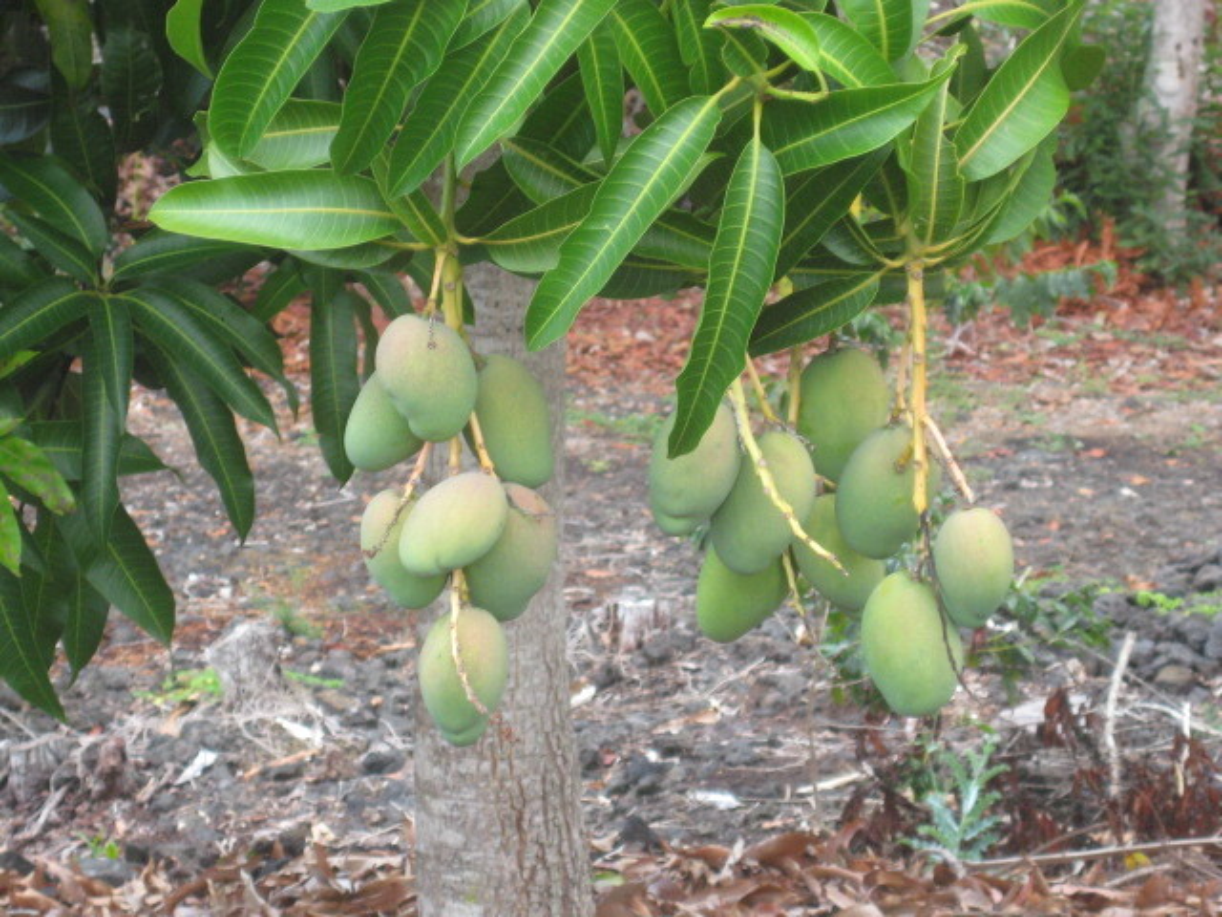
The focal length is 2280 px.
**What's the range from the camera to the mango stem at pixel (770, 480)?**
~5.4 feet

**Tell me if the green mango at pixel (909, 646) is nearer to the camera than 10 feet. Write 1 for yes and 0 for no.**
1

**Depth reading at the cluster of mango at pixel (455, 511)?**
~5.4 feet

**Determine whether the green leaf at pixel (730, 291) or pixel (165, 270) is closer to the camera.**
the green leaf at pixel (730, 291)

